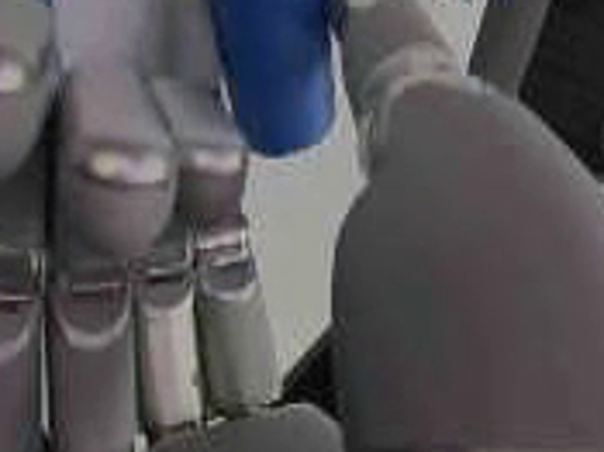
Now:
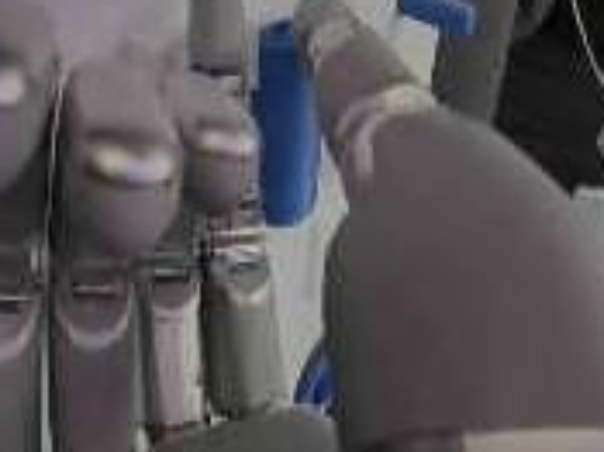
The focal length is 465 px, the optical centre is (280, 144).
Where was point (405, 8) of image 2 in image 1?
out of view
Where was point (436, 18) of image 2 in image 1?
out of view
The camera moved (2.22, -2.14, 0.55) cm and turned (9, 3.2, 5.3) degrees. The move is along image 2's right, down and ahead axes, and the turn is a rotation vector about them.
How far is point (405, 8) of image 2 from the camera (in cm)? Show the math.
Same point in image 1: out of view, so can't triangulate
Depth ≈ 24.4 cm
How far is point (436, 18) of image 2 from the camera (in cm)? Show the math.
Same point in image 1: out of view, so can't triangulate
Depth ≈ 23.4 cm
